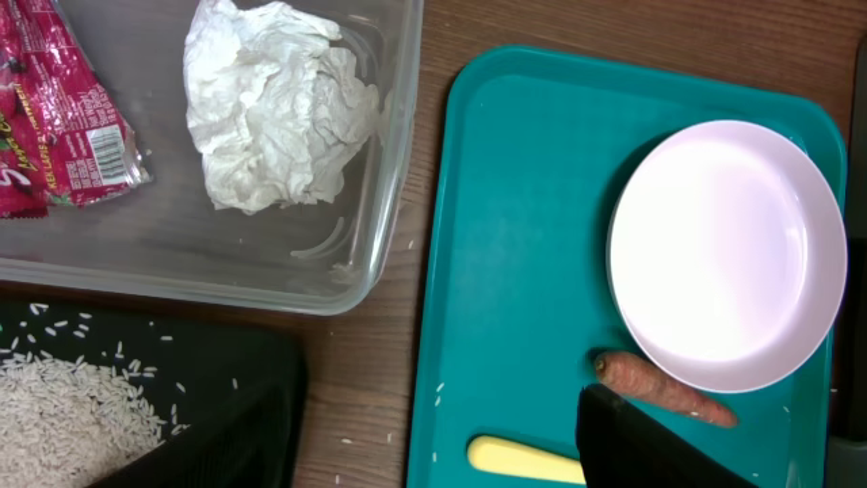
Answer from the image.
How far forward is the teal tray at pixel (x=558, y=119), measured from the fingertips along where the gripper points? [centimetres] That'd be 23.9 centimetres.
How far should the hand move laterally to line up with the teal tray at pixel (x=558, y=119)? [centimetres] Looks like 8.5 centimetres right.
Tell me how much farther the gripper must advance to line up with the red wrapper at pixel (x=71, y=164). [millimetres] 167 millimetres along the approach axis.
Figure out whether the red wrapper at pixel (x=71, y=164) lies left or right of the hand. Easy: left.
